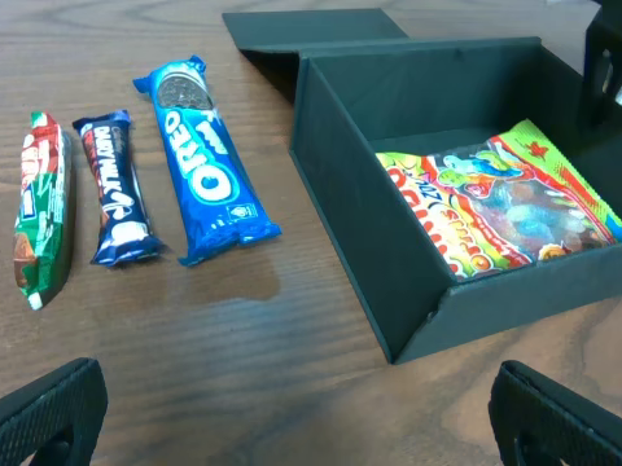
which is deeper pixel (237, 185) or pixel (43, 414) pixel (237, 185)
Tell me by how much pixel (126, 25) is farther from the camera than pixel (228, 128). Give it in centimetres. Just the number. 8.5
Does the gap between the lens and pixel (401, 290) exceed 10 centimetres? yes
